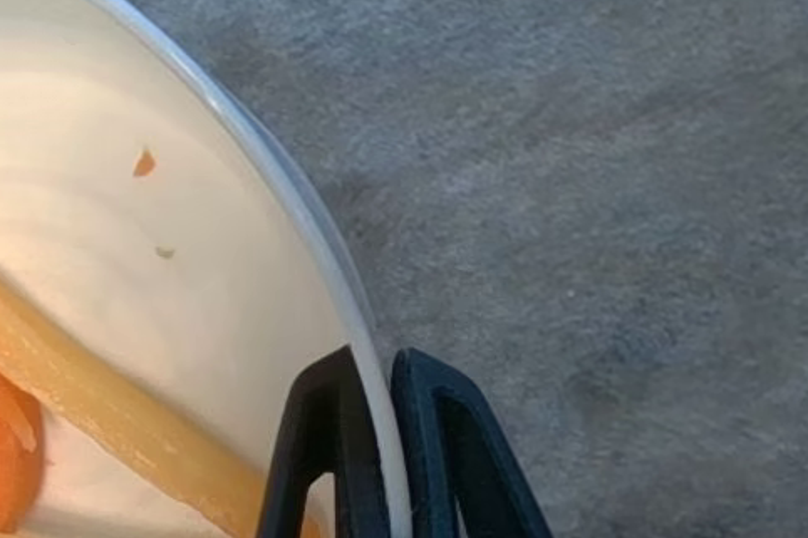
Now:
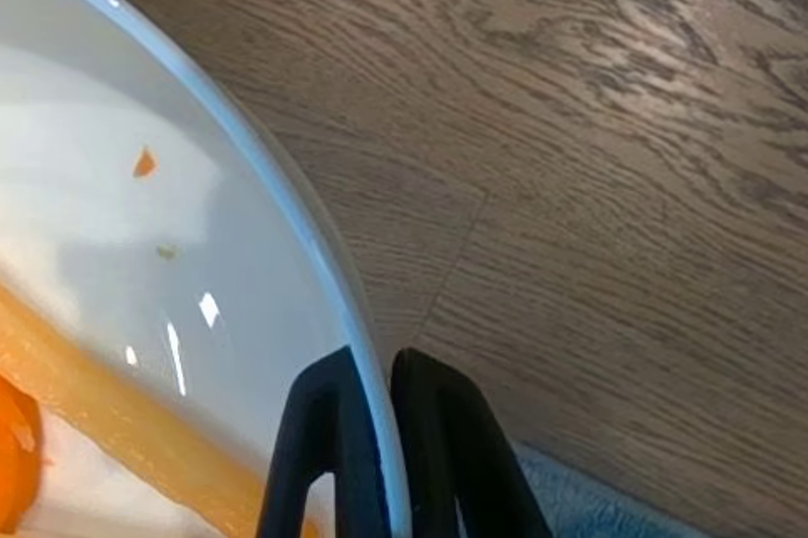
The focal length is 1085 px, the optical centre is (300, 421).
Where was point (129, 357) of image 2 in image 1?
moved
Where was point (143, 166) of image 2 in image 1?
moved
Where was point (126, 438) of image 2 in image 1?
moved
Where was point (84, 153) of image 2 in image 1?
moved
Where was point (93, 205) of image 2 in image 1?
moved
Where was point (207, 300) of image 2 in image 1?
moved
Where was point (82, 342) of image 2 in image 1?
moved
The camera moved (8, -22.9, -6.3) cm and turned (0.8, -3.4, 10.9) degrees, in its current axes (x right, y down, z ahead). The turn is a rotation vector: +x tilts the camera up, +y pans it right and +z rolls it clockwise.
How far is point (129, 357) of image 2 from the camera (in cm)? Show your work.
In image 1: it moved, so can't triangulate
Depth ≈ 14.4 cm
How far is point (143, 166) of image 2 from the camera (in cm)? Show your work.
In image 1: it moved, so can't triangulate
Depth ≈ 13.6 cm
